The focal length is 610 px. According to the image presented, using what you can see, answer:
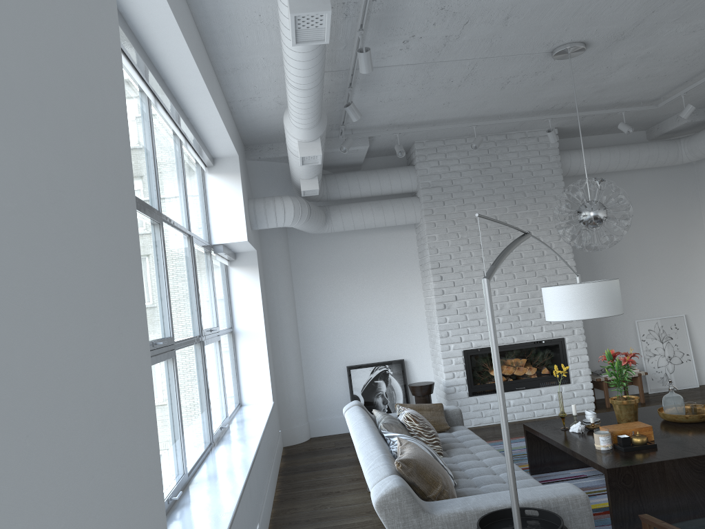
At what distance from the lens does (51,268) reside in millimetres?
1146

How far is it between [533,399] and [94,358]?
20.1ft

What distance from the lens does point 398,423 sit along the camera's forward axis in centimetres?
417

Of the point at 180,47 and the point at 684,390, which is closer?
the point at 180,47

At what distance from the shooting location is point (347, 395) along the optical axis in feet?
23.6

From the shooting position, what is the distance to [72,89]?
1367mm

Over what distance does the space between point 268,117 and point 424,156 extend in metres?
2.11

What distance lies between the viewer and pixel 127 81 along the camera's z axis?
2226 centimetres

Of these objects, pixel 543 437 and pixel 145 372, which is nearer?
pixel 145 372

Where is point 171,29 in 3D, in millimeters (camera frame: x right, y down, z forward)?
(-883, -1145, 2972)

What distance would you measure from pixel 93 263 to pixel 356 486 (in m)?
4.14

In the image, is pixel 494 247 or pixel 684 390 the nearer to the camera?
pixel 494 247

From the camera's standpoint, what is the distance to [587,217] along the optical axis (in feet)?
14.7

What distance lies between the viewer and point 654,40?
4.66 meters

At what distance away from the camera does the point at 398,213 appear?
22.7 ft

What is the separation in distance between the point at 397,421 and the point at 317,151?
1994mm

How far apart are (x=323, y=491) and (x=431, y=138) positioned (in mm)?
3917

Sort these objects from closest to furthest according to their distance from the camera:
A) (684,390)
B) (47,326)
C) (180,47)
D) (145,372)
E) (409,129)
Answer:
(47,326) → (145,372) → (180,47) → (409,129) → (684,390)

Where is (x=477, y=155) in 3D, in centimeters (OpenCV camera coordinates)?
(141, -123, 691)

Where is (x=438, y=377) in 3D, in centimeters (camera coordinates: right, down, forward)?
(99, 130, 706)

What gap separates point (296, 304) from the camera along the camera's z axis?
7227 millimetres

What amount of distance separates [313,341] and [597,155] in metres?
3.97

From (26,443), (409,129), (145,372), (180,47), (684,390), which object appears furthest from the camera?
(684,390)
